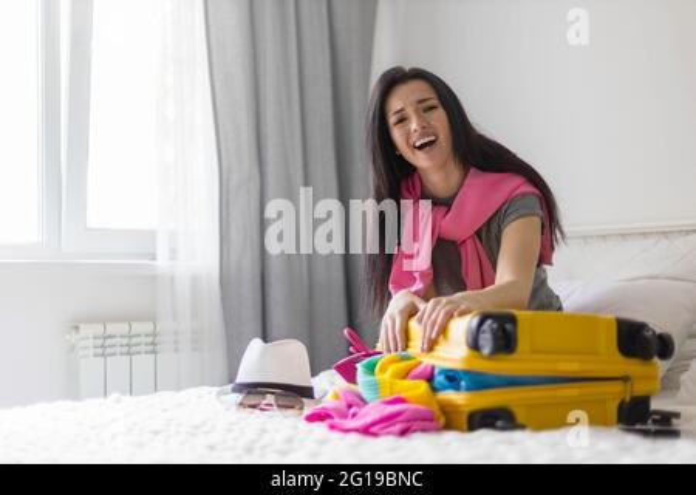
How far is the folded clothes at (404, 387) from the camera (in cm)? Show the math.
Edges: (357, 387), (444, 416)
Actual size ≈ 15.5 cm
Size in the image = √((444 − 357)² + (416 − 387)²) = 92 px
Focal length ≈ 760 px
Depth = focal length × actual size ÷ size in the image = 760 × 15.5 ÷ 92 = 128.0 cm
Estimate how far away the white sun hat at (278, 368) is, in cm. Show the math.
Edges: (231, 385), (313, 385)
Actual size ≈ 16.1 cm
Size in the image = 313 − 231 = 82 px
Depth = focal length × actual size ÷ size in the image = 760 × 16.1 ÷ 82 = 149.2 cm
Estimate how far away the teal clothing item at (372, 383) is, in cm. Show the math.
Edges: (406, 352), (365, 400)
Actual size ≈ 11.0 cm
Size in the image = √((406 − 365)² + (400 − 352)²) = 63 px
Depth = focal length × actual size ÷ size in the image = 760 × 11.0 ÷ 63 = 132.7 cm
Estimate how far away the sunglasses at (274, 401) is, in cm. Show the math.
Edges: (238, 400), (304, 402)
Actual size ≈ 12.9 cm
Size in the image = √((304 − 238)² + (402 − 400)²) = 66 px
Depth = focal length × actual size ÷ size in the image = 760 × 12.9 ÷ 66 = 148.5 cm
